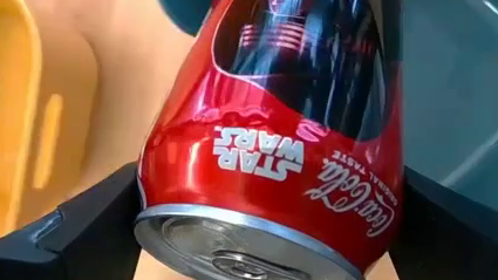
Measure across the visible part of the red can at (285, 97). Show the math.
True span: about 5.3 cm
Edges: (189, 55), (402, 149)
Span in pixels = sqrt((402 - 189)^2 + (149 - 55)^2) = 233 px
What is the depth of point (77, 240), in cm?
6.7
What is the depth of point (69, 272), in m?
0.065
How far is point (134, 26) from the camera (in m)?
0.313
